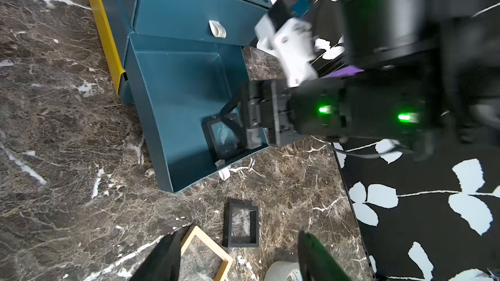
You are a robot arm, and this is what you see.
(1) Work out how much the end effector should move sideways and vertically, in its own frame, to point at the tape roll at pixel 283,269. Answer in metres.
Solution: right by 0.077; down by 0.293
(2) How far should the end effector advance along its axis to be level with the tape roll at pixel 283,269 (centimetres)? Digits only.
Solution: 15.6
